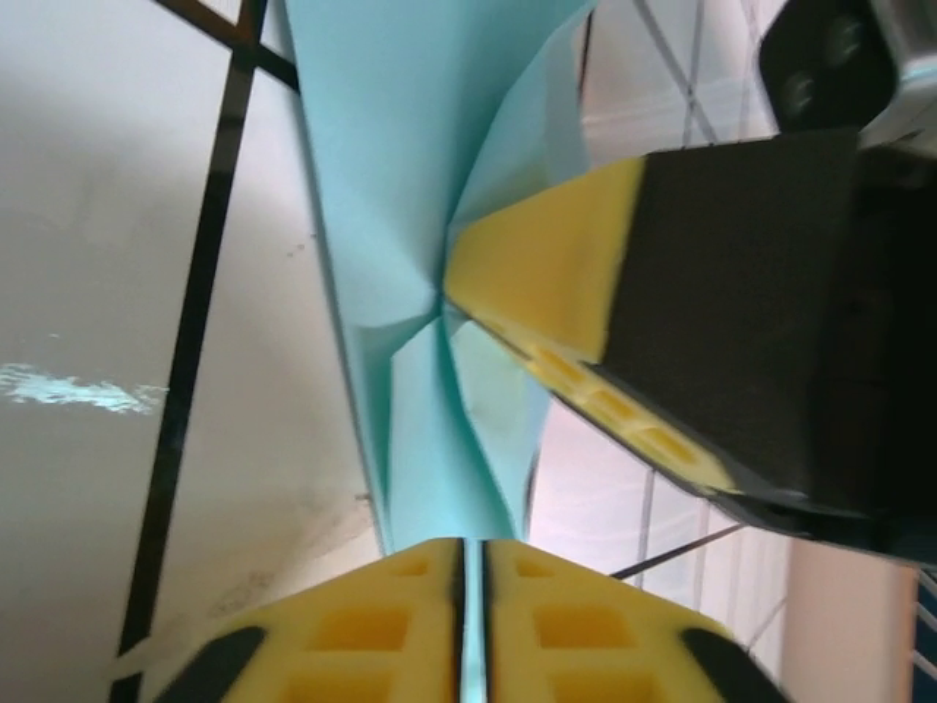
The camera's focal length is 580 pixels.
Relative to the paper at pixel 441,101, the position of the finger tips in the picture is lower.
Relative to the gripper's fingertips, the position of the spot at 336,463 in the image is higher.
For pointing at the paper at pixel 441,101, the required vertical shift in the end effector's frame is up.
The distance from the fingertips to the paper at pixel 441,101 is 89 mm.
